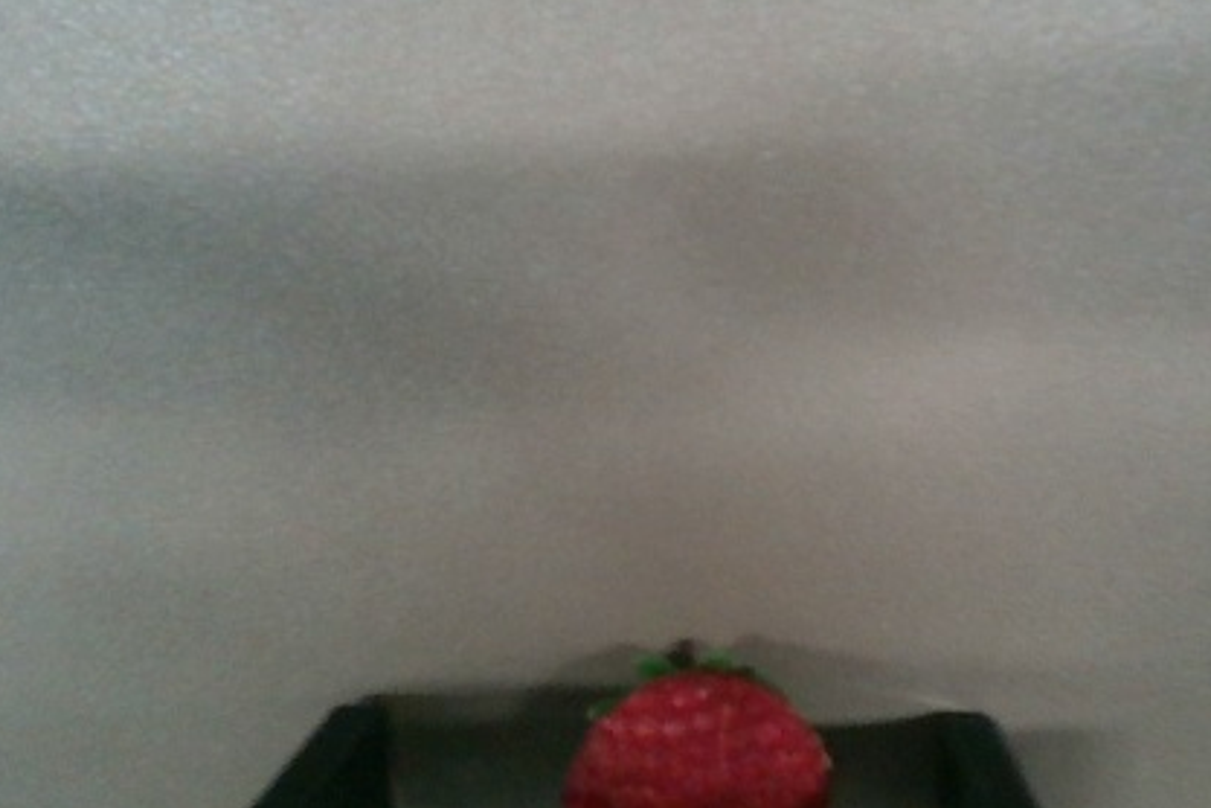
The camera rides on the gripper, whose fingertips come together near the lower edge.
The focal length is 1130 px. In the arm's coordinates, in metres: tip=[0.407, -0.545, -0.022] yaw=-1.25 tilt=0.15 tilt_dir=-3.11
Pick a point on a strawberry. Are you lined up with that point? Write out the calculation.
Strawberry: at (695, 800)
Spot straight below the gripper: (661, 796)
Error right in the picture ~ 0.008 m
Error up in the picture ~ 0.022 m
Picture right, in the arm's axes = (cos(yaw), sin(yaw)) = (cos(-1.25), sin(-1.25)) = (0.315, -0.949)
Picture up, in the arm's axes = (-sin(yaw), cos(yaw)) = (0.949, 0.315)
Move = error right * picture right + error up * picture up = 0.008 * (0.315, -0.949) + 0.022 * (0.949, 0.315) = (0.023, -0.001) m
New position = tip + move = (0.407, -0.545) + (0.023, -0.001) = (0.430, -0.546) m
Distance to move = sqrt(0.023**2 + (-0.001)**2) = 0.023 m
Lined up (within 0.02 m)? 0.023 >= 0.02, so no
